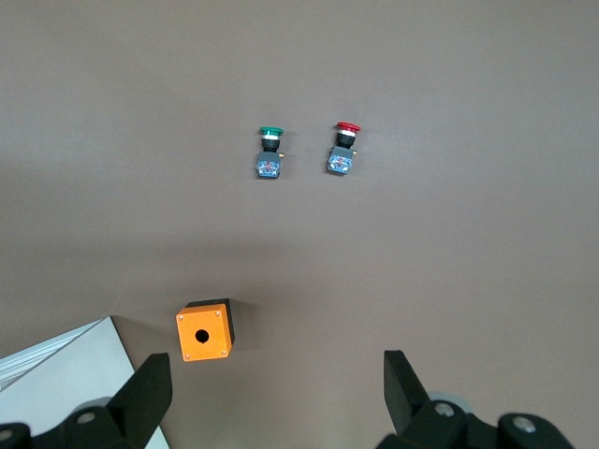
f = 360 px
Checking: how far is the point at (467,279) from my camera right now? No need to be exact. About 0.62m.
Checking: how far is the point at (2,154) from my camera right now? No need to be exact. About 0.60m.
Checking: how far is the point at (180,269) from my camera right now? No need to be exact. About 0.62m.
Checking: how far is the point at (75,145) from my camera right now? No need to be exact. About 0.60m.
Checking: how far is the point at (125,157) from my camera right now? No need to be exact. About 0.60m.
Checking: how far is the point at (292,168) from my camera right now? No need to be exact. About 0.60m.
